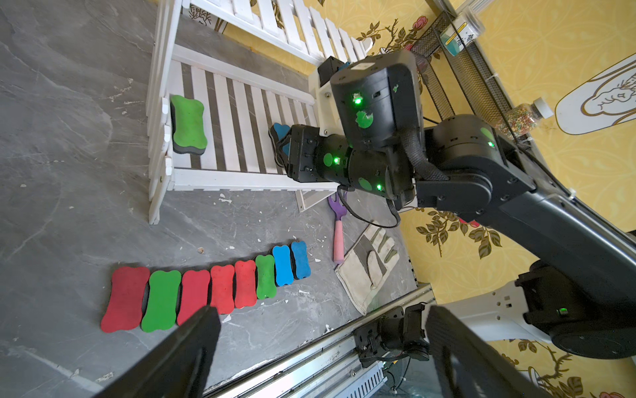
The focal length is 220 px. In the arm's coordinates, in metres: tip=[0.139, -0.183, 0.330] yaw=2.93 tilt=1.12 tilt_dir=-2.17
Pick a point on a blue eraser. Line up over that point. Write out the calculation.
Blue eraser: pixel (281, 253)
Where the gripper would land: (178, 324)
Error right in the picture ≈ 0.149 m
Error up in the picture ≈ 0.118 m
Picture right, in the arm's axes = (cos(yaw), sin(yaw)) = (cos(2.93), sin(2.93)) = (-0.978, 0.210)
Picture up, in the arm's axes = (-sin(yaw), cos(yaw)) = (-0.210, -0.978)
Move = error right · picture right + error up · picture up = 0.149 · (-0.978, 0.210) + 0.118 · (-0.210, -0.978) = (-0.171, -0.084) m
Target = tip + move = (0.139, -0.183) + (-0.171, -0.084) = (-0.032, -0.267) m
Length of the move = √((-0.171)² + (-0.084)²) = 0.191 m
Already lined up (within 0.02 m)? 0.191 ≥ 0.02, so no
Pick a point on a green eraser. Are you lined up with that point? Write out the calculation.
Green eraser: pixel (188, 138)
Where the gripper would land: (178, 324)
Error right in the picture ≈ -0.065 m, ignoring height (the point only appears right of the landing spot because of the viewpoint)
Error up in the picture ≈ 0.185 m
Picture right, in the arm's axes = (cos(yaw), sin(yaw)) = (cos(2.93), sin(2.93)) = (-0.978, 0.210)
Picture up, in the arm's axes = (-sin(yaw), cos(yaw)) = (-0.210, -0.978)
Move = error right · picture right + error up · picture up = -0.065 · (-0.978, 0.210) + 0.185 · (-0.210, -0.978) = (0.025, -0.195) m
Target = tip + move = (0.139, -0.183) + (0.025, -0.195) = (0.164, -0.378) m
Length of the move = √(0.025² + (-0.195)²) = 0.197 m
Lined up (within 0.02 m)? 0.197 ≥ 0.02, so no
